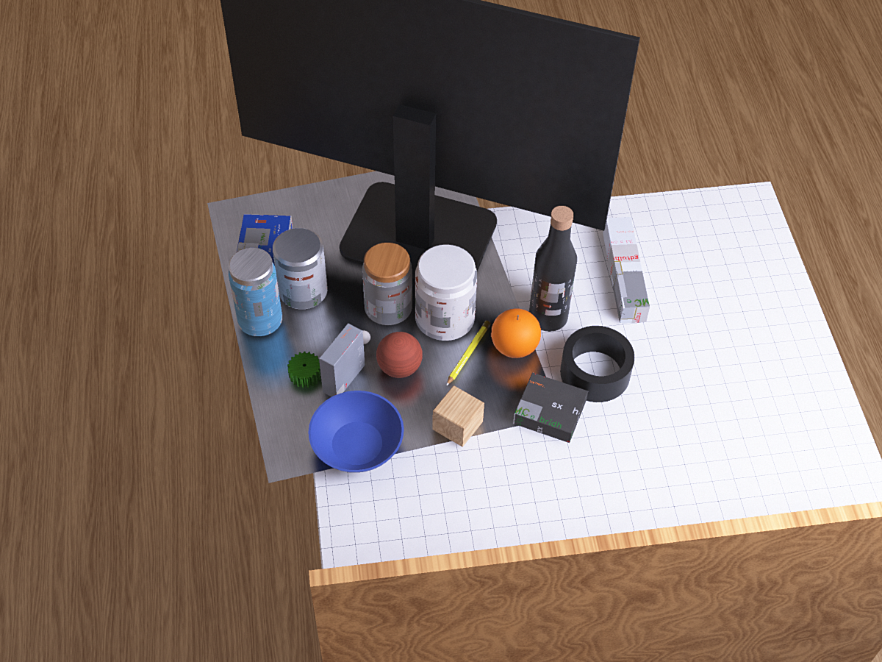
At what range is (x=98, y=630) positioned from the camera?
250.4 centimetres

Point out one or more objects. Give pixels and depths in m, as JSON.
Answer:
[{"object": "block", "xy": [458, 415], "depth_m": 1.722}, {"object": "box", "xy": [342, 360], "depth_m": 1.744}]

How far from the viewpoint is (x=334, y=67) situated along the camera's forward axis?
5.723 ft

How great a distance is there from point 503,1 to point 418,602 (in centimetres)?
254.9

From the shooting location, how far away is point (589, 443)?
1.760 m

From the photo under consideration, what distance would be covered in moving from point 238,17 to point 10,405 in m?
1.421

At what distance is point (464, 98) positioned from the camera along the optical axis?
67.23 inches

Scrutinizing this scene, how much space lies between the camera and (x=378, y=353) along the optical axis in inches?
70.44

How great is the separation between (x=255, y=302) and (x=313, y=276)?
99 millimetres

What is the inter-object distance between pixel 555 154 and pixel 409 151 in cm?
21.2

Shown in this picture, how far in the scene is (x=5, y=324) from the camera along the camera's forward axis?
116.11 inches

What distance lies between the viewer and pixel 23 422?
2790 mm

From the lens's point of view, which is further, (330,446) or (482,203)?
(482,203)

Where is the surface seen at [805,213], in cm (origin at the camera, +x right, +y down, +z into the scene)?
(93.3, -30.0, 319.2)

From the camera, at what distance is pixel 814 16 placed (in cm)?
364.7

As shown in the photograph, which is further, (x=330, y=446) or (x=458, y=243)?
(x=458, y=243)

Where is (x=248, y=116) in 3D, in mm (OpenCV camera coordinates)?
(-291, -324, 1886)

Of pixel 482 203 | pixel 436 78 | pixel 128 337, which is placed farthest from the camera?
pixel 482 203
